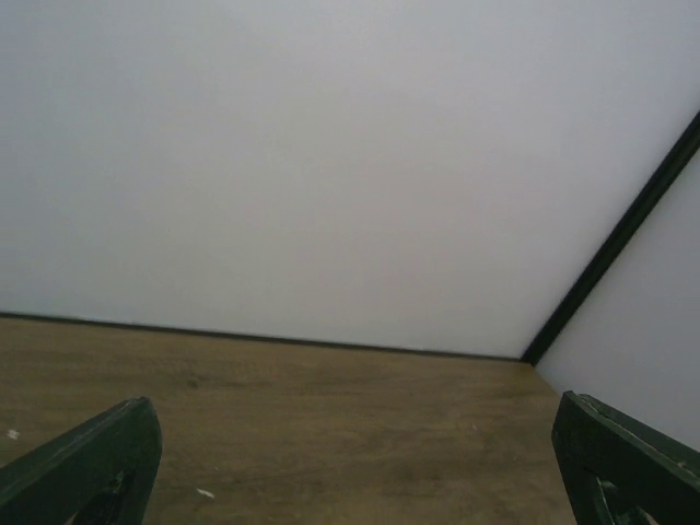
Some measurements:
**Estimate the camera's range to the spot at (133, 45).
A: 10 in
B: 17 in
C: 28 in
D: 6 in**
B: 17 in

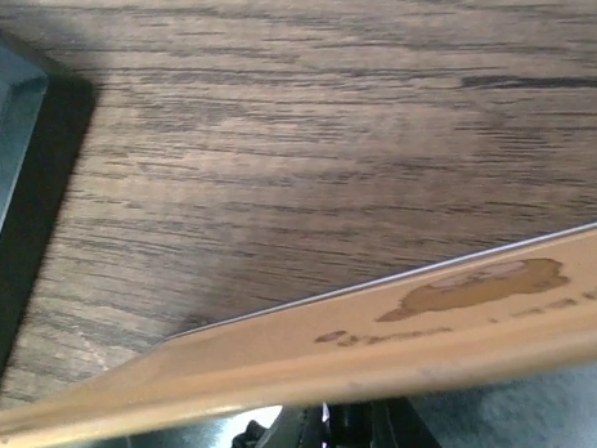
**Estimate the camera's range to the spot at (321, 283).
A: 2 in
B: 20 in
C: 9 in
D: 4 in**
D: 4 in

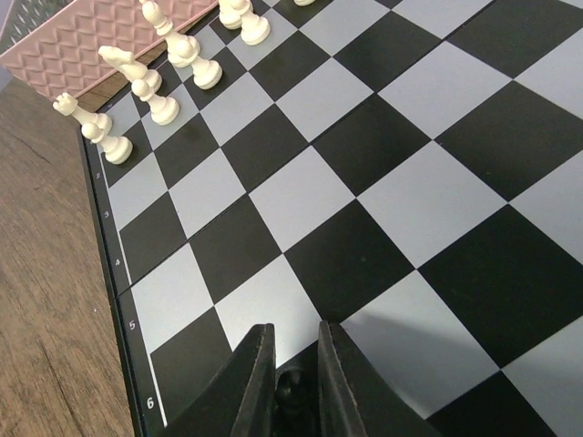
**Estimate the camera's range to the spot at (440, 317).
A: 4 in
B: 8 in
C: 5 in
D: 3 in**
A: 4 in

